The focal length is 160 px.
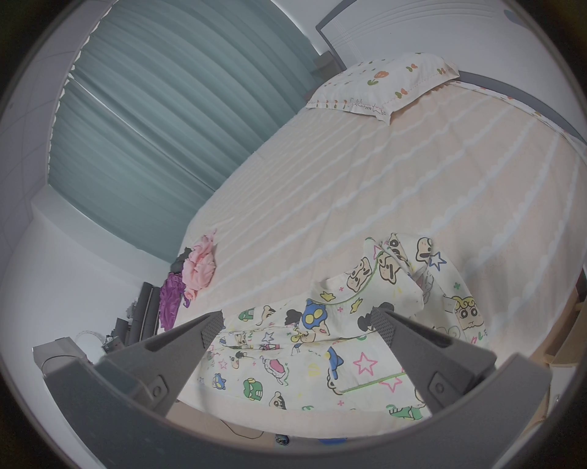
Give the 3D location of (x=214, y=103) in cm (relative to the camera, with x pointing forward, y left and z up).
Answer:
(103.1, 68.2, 114.3)

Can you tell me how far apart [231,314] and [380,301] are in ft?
1.116

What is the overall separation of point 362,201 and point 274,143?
0.817 metres

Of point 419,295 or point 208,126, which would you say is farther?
point 208,126

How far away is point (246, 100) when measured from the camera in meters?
1.091

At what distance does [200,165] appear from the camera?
139.0cm

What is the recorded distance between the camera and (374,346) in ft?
0.432

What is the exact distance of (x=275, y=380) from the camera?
0.635 feet

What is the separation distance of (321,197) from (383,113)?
0.994 feet

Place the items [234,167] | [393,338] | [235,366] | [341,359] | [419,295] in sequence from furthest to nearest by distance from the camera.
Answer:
[234,167]
[235,366]
[341,359]
[419,295]
[393,338]

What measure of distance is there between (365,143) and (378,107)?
0.129m

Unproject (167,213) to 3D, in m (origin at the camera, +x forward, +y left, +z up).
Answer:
(1.659, 1.582, 0.269)

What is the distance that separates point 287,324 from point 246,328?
11.2 cm

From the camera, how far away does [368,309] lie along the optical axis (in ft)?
0.485

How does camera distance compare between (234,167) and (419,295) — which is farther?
(234,167)

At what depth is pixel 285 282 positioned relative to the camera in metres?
0.313

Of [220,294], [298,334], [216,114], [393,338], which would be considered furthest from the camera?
[216,114]

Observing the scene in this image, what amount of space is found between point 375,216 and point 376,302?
0.518 ft

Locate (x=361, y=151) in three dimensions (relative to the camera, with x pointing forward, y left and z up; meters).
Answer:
(0.350, -0.171, 0.210)

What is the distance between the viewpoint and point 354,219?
27.8 cm

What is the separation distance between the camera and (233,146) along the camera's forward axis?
1.346 m

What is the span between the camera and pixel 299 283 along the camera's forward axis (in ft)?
0.950

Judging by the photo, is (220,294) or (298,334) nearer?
(298,334)
